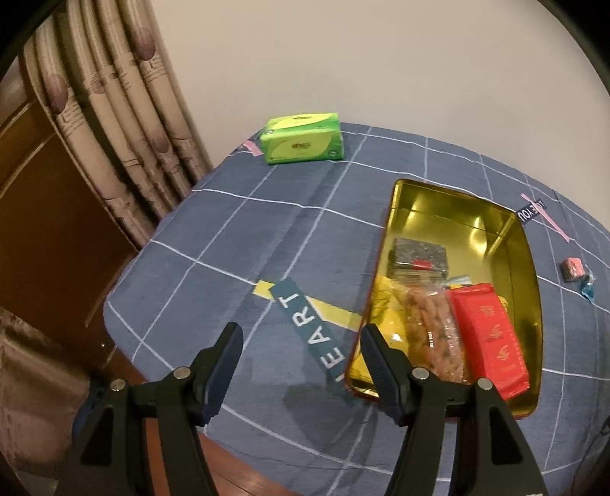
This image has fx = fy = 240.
What's the depth to the green tissue pack at (303,138)? Reply in plain English. Answer: The depth is 34.2 cm.
Is pixel (116,263) or pixel (427,114) the nearer one? Reply in plain English. Answer: Pixel (427,114), I think.
Work out how far pixel (195,208) is from the camera's viewpoint. Reply in plain English. Answer: The depth is 35.4 cm.
Does pixel (219,416) appear closer to the camera than pixel (164,186) in this picture? Reply YES or NO. Answer: YES
Pixel (297,170) is how far from the camera? Reply in plain English. Answer: It's 36.7 cm away.
dist the green tissue pack at (303,138) to pixel (108,216)? Reply in plain English. Answer: Roughly 64.1 cm in a straight line.
distance camera pixel (108,216)
Reply in plain English. Answer: Its depth is about 54.2 cm.
If I drew a straight line from pixel (219,416) to pixel (427,114), how long would it be? Reply in plain English. Answer: It comes to 59.3 cm.
